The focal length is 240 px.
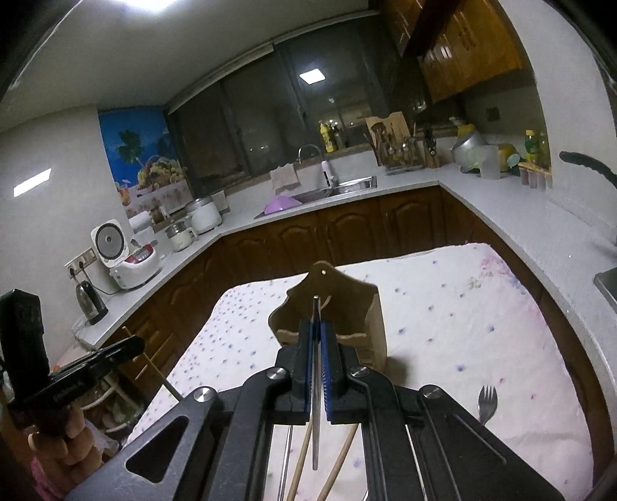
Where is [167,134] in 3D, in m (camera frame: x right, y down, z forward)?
(-1.508, -1.355, 1.849)

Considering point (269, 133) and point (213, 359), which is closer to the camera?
point (213, 359)

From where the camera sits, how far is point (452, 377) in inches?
10.79

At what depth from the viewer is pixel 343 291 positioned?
1.075ft

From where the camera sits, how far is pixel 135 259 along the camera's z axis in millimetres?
1012

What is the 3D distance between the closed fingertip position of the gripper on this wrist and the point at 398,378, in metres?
0.262

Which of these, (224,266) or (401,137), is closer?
(401,137)

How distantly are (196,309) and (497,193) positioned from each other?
5.243 feet

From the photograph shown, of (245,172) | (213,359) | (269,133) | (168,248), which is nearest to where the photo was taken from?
(213,359)

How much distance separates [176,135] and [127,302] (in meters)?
1.916

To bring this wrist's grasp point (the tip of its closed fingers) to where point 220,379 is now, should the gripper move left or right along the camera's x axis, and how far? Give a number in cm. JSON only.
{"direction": "left", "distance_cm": 18.9}

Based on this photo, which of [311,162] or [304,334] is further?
[311,162]

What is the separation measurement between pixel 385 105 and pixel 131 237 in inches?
84.50

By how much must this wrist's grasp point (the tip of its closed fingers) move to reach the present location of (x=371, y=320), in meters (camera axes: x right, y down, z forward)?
(0.067, 0.029, 0.141)

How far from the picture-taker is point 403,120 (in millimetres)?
1308

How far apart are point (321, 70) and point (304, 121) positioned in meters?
0.492

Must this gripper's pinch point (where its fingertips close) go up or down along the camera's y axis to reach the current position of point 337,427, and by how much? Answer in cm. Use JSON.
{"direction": "down", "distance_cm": 18.9}

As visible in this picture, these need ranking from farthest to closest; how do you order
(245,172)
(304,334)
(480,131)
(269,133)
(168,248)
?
(245,172) > (269,133) > (168,248) > (480,131) > (304,334)

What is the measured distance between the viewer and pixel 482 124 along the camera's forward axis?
3.634 ft

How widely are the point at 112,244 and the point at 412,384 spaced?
1651 mm

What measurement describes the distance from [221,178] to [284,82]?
43.24 inches

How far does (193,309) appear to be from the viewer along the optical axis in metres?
1.242

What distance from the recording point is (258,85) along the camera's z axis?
1627mm

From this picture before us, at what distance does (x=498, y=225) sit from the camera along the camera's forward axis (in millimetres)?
487

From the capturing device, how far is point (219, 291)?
58.07 inches

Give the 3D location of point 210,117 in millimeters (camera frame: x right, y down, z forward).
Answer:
(-1001, -1440, 1835)

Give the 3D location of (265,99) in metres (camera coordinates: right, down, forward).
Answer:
(-0.419, -1.451, 1.684)
